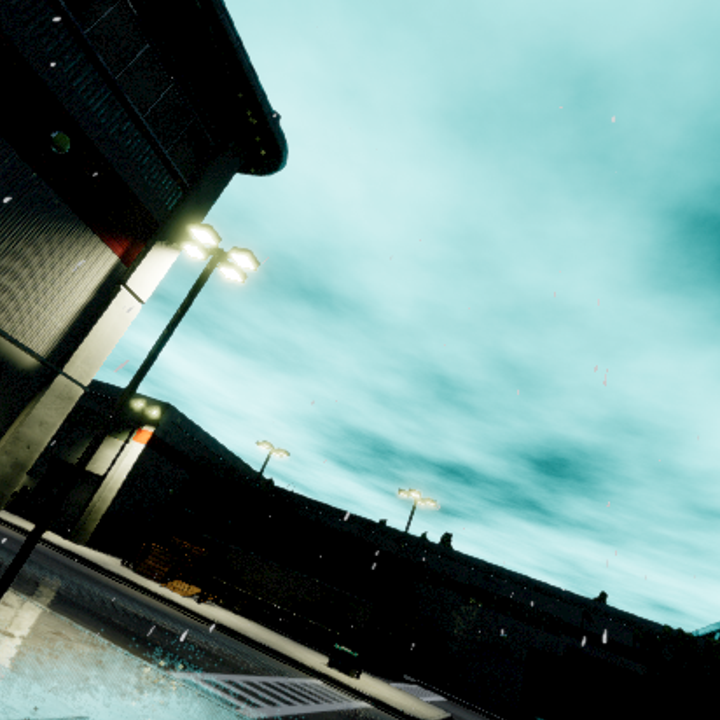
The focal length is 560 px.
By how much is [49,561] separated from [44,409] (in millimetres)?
19452

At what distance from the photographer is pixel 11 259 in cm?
1207

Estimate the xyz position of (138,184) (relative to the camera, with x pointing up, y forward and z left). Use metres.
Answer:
(4.64, 14.31, 5.65)

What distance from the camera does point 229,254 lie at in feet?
52.3

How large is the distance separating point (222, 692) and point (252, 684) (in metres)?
3.45

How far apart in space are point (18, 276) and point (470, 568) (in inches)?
2033

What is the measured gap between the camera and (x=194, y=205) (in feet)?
52.3

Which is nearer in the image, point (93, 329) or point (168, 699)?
point (168, 699)

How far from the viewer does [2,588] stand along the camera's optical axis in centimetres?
1316

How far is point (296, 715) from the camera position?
735 inches

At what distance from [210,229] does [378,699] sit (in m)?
23.0

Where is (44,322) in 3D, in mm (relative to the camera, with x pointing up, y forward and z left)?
(1003, 13197, 7079)

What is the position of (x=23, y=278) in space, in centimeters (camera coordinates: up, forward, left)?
(188, 1244, 718)

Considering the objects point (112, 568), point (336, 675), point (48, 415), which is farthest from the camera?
point (112, 568)

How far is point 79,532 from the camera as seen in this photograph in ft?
141

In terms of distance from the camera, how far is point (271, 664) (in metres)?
26.9

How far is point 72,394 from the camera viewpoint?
14193 millimetres

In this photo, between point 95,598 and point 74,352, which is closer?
point 74,352

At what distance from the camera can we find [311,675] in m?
28.6

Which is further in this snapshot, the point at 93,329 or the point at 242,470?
the point at 242,470

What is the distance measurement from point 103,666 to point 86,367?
257 inches

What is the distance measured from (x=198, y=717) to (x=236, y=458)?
44.8 meters

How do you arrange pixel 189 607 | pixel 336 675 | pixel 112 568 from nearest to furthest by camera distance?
1. pixel 336 675
2. pixel 189 607
3. pixel 112 568
